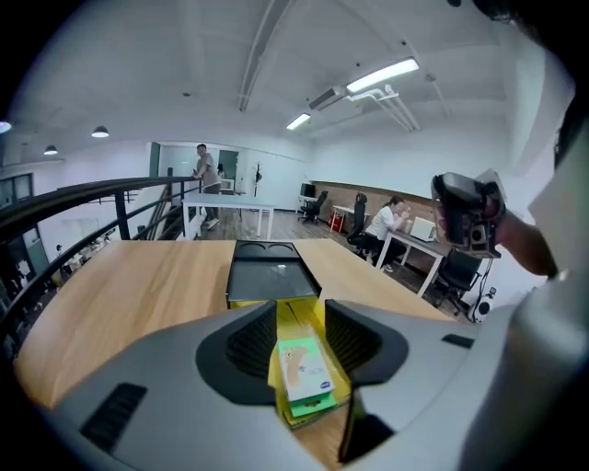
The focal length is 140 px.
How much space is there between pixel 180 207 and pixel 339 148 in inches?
173.67

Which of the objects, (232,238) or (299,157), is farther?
(299,157)

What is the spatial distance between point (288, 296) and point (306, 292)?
4.5cm

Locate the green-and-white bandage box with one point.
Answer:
(305, 367)

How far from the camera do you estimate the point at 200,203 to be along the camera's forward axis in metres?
1.471

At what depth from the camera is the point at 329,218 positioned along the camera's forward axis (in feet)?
15.376

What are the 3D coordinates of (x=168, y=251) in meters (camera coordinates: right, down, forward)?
(-0.502, 0.068, 0.429)

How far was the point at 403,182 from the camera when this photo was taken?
2374 millimetres

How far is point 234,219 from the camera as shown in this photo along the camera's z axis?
339.6 centimetres

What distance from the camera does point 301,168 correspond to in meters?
5.263

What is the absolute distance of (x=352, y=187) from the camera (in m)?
3.679

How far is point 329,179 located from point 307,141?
201.6 centimetres

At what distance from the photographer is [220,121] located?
3451 millimetres

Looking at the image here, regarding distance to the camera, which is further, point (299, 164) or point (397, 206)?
point (299, 164)

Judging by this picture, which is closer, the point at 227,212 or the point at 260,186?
the point at 227,212

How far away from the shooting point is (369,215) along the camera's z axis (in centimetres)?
326.9

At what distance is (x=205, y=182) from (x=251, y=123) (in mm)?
3084

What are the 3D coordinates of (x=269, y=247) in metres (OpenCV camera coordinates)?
(-0.092, 0.045, 0.454)
